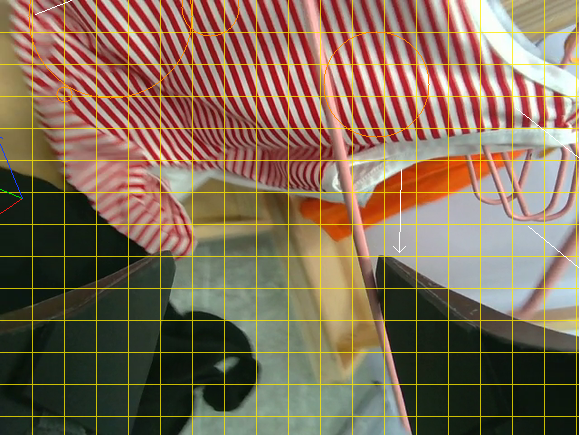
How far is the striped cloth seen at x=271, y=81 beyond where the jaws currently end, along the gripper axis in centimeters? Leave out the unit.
16.4
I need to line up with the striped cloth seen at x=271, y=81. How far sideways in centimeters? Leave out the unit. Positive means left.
0.8
